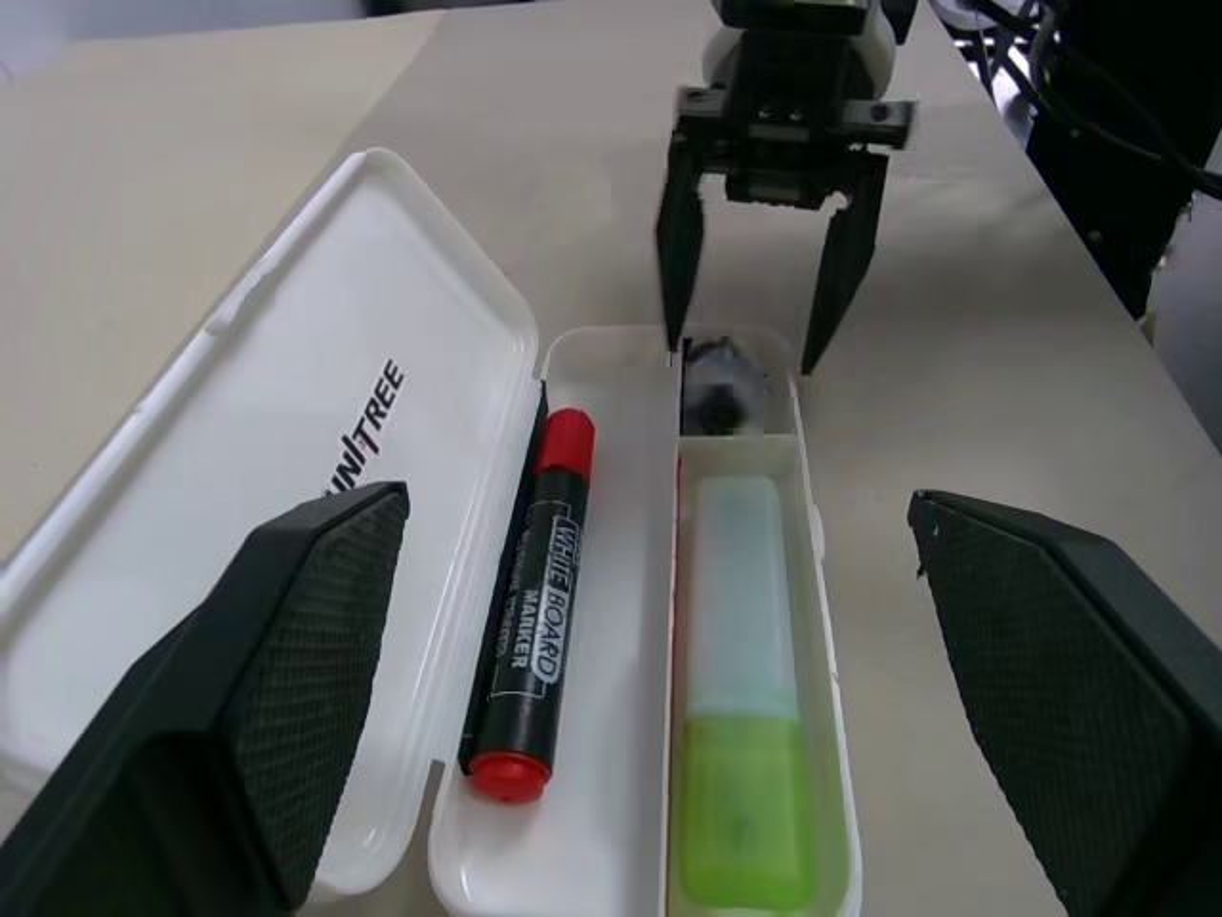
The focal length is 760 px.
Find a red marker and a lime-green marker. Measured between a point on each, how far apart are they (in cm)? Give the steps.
Red marker: pixel (516, 744), depth ≈ 15.9 cm
Lime-green marker: pixel (745, 797), depth ≈ 15.8 cm
Gap in the image plane ≈ 5.0 cm
Depth gap = 15.9 - 15.8 = 0.1 cm
Straight-line distance = sqrt(gap in the image plane^2 + depth gap^2) = sqrt(5.0^2 + 0.1^2) = 5.0 cm
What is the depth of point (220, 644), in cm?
6.2
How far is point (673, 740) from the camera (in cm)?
17.2
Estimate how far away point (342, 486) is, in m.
0.164
